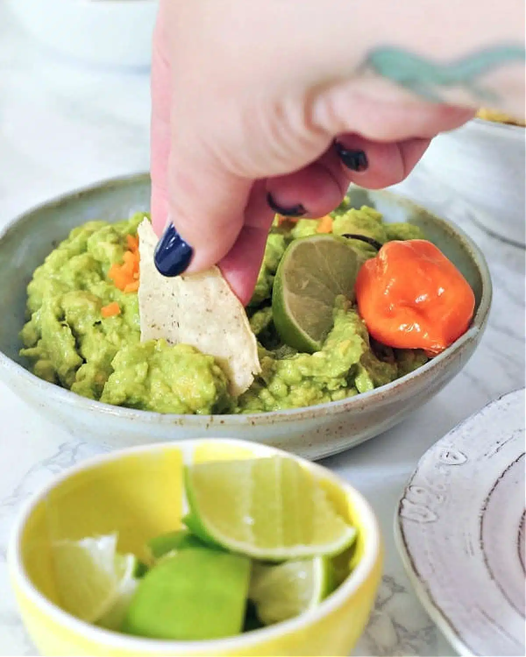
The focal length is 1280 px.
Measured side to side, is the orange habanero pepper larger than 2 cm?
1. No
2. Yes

2

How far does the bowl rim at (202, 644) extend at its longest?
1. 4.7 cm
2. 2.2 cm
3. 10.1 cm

3

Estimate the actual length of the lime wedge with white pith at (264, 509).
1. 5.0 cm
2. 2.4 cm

1

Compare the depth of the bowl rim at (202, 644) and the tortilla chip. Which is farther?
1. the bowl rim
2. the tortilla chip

2

